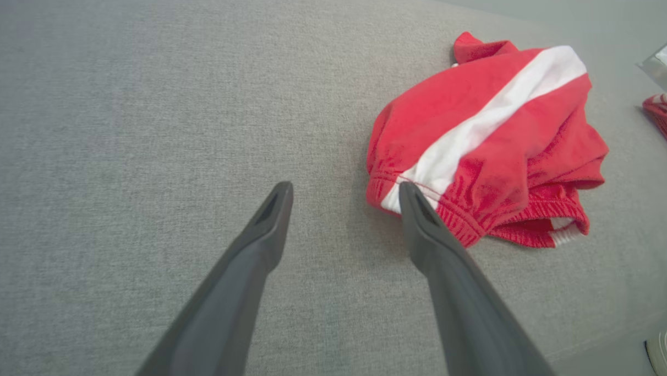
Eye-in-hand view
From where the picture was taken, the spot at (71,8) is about 22.7 centimetres away.
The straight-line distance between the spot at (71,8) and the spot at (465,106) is 35.2 centimetres.
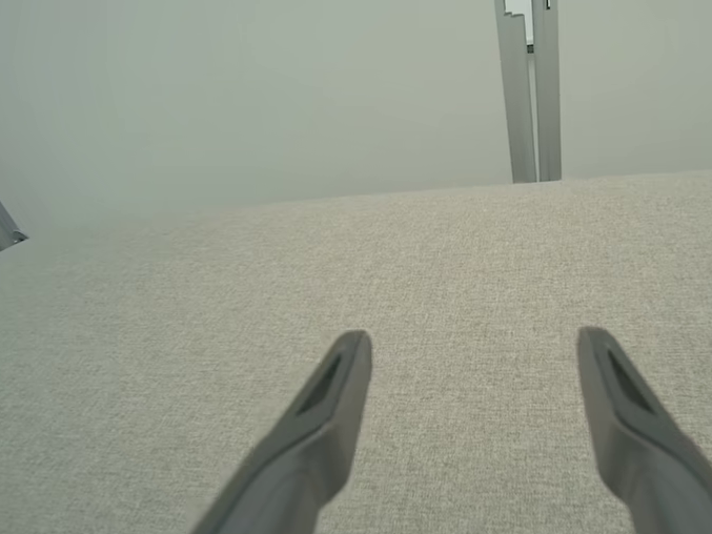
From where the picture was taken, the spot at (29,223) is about 113.5 centimetres away.
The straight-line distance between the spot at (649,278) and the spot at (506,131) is 49.5 centimetres.
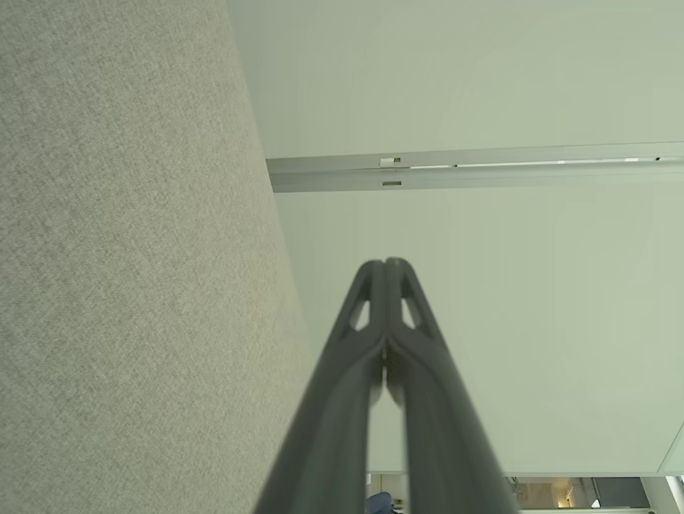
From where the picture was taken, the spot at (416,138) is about 73.9 centimetres away.
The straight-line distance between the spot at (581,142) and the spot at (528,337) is 46.4 centimetres.
